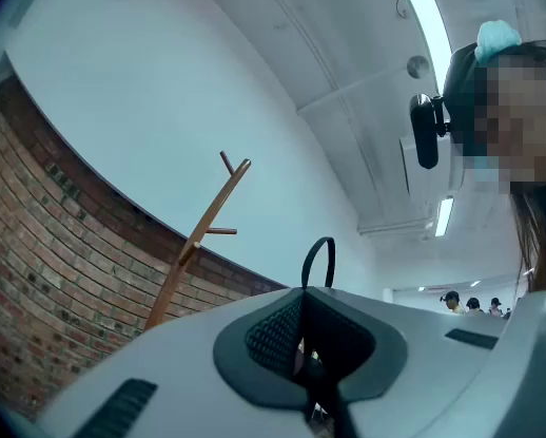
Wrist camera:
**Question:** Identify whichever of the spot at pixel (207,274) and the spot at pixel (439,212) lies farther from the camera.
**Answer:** spot at pixel (439,212)

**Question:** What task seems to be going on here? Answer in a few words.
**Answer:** No clear task is visible

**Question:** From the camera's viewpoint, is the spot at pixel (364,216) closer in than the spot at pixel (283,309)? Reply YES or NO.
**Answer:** NO

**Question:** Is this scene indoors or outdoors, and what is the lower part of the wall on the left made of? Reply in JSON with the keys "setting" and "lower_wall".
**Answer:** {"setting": "indoors", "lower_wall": "brick"}

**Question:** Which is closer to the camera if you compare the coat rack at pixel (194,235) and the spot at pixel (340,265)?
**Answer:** coat rack at pixel (194,235)

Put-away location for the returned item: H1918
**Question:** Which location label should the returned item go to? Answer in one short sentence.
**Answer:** The returned item should go to location H1918.

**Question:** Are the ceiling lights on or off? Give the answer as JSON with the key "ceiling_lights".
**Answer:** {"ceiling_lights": "on"}

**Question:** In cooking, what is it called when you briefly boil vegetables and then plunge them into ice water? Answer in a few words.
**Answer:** Blanching

